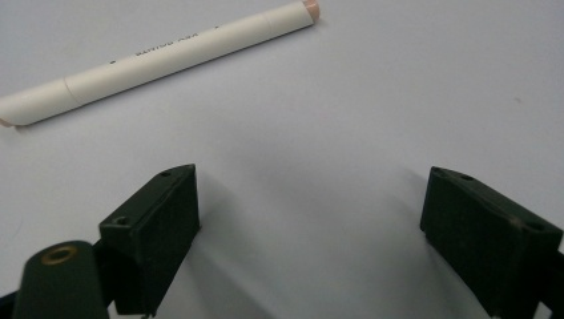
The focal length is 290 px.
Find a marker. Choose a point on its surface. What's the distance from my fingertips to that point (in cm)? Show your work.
Where the fingertips would meet: at (304, 176), depth ≈ 11.2 cm
Marker: at (160, 56), depth ≈ 12.7 cm
Ahead = object depth − fingertip depth = 12.7 − 11.2 = 1.5 cm
Right of the fingertips ≈ -6.2 cm
Down from the fingertips ≈ -5.2 cm
Straight-line distance = √(ahead² + right² + down²) = √(1.5² + (-6.2)² + (-5.2)²) = 8.2 cm
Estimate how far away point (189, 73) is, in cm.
13.5
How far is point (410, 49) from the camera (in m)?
0.14
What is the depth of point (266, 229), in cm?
10.1
